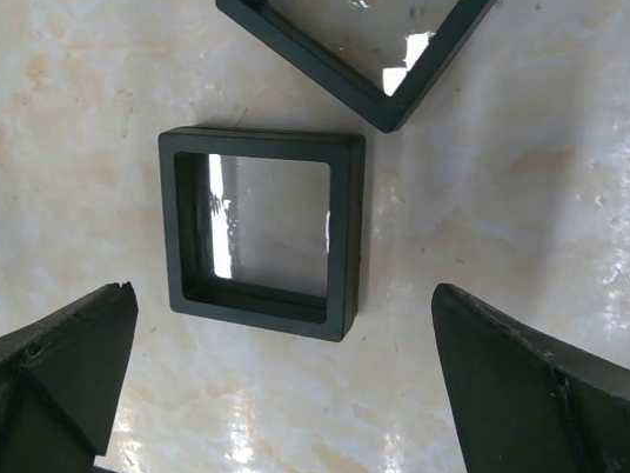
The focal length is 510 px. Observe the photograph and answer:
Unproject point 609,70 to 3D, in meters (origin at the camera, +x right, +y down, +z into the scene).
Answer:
(0.082, -0.047, 0.143)

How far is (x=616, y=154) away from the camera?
5.88 inches

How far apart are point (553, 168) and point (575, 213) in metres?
0.02

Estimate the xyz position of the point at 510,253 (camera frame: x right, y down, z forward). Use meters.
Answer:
(0.063, 0.005, 0.168)

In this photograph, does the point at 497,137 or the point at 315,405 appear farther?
the point at 315,405

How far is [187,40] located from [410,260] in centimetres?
11.3

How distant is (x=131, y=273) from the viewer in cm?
22.5

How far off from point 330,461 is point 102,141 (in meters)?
0.17

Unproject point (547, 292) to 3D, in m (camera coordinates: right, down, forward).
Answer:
(0.075, 0.018, 0.168)

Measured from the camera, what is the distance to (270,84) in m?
0.18

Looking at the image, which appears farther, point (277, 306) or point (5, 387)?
point (277, 306)

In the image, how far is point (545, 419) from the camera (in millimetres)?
85

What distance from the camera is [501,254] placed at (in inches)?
6.65

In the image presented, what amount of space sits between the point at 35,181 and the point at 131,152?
5.8 cm

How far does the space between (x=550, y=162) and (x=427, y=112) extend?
0.04 m

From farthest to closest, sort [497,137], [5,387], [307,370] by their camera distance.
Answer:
[307,370] > [497,137] > [5,387]

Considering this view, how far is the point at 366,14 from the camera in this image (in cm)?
15.9

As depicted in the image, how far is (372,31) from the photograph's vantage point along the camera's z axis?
0.526 ft

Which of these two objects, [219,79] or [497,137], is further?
[219,79]

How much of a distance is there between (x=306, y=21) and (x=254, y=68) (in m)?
0.03

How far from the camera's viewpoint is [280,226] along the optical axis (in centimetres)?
19.3

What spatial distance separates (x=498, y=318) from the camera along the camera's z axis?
0.374 feet

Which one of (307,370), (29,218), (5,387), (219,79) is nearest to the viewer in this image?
(5,387)
